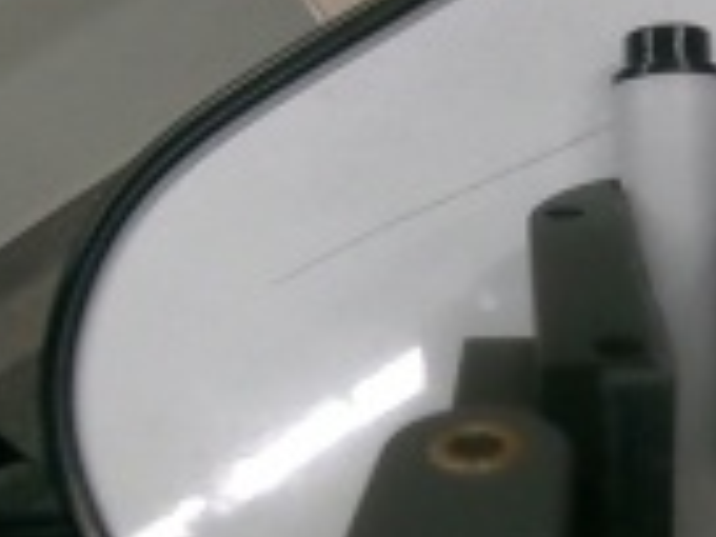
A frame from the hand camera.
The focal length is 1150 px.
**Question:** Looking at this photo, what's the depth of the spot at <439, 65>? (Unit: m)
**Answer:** 0.115 metres.

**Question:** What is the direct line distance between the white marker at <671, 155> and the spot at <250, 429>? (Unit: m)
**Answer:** 0.048 metres.

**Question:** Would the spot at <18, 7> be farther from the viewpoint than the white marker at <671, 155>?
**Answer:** Yep.

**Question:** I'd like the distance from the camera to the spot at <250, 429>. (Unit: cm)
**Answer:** 11.4 centimetres.

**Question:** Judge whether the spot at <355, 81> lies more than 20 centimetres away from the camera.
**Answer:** Nope.

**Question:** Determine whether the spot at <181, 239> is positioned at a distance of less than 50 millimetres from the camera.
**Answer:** Nope.

